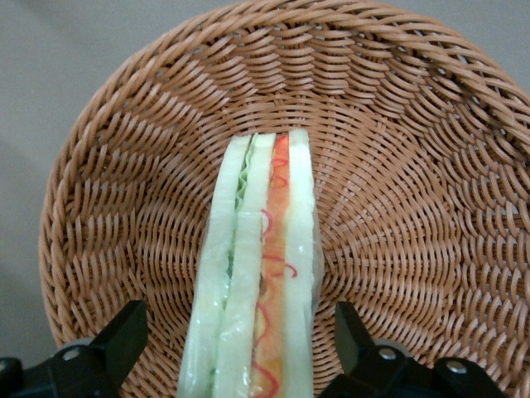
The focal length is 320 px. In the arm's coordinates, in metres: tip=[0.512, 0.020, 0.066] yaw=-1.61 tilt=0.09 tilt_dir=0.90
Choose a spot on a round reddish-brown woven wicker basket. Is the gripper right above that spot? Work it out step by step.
Round reddish-brown woven wicker basket: pixel (397, 167)
Going straight down, the gripper lands at: (243, 306)
Gap right in the image: about 0.091 m
Gap up in the image: about 0.070 m
Image right, in the arm's axes = (cos(yaw), sin(yaw)) = (cos(-1.61), sin(-1.61)) = (-0.039, -0.999)
Image up, in the arm's axes = (-sin(yaw), cos(yaw)) = (0.999, -0.039)
Move = gap right * image right + gap up * image up = 0.091 * (-0.039, -0.999) + 0.070 * (0.999, -0.039) = (0.066, -0.094) m
New position = tip + move = (0.512, 0.020) + (0.066, -0.094) = (0.578, -0.074) m
Distance to move = sqrt(0.066^2 + (-0.094)^2) = 0.115 m
Lined up (within 0.02 m)? 0.115 >= 0.02, so no
